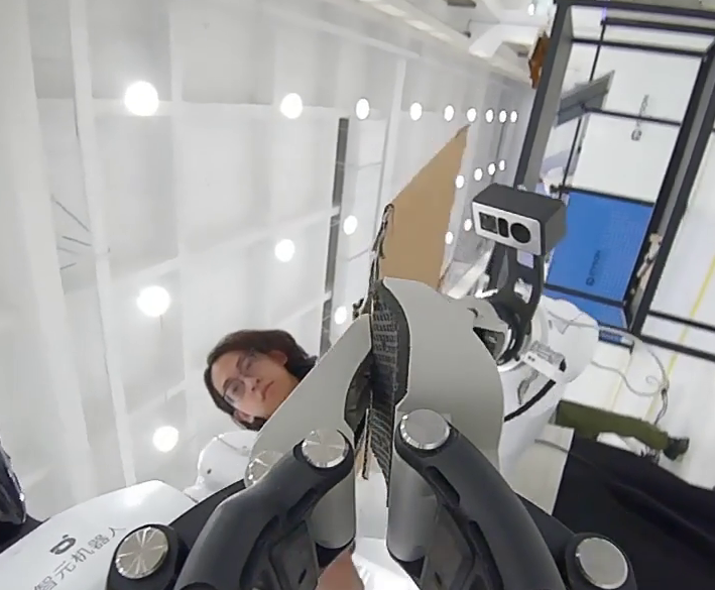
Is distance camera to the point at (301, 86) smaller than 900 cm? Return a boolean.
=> true
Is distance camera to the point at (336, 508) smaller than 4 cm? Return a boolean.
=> false
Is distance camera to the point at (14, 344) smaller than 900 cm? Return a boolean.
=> true
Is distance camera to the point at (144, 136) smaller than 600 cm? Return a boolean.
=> true
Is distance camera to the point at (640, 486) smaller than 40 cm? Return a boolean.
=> false
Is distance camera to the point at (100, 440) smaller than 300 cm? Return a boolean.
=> false
